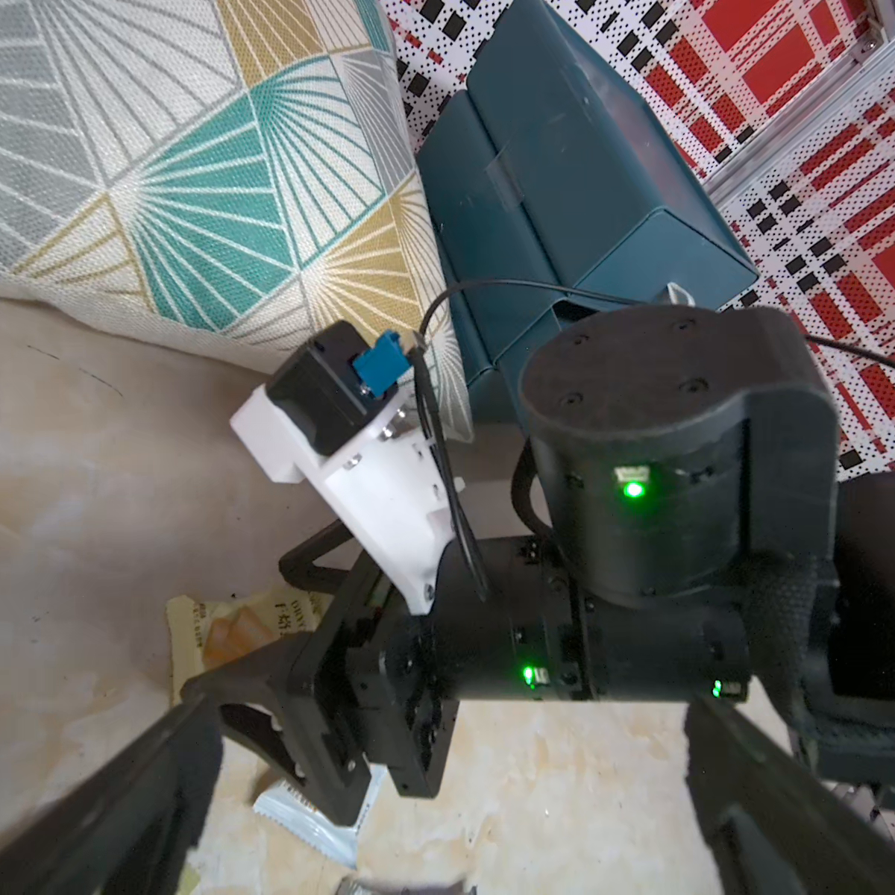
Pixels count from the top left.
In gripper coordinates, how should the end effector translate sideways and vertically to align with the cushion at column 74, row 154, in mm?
Move 143 mm to the left and 93 mm up.
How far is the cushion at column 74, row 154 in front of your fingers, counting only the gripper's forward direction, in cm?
Something like 15.6 cm.
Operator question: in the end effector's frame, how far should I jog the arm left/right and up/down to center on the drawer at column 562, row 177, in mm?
In the gripper frame, pointing the fingers straight at the drawer at column 562, row 177 calls for a shift of 74 mm to the right and 84 mm up.
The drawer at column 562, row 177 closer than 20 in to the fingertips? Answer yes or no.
Yes
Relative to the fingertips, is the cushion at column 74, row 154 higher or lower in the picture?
The cushion at column 74, row 154 is higher in the picture.
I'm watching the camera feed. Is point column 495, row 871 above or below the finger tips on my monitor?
Point column 495, row 871 appears below the finger tips in the camera image.
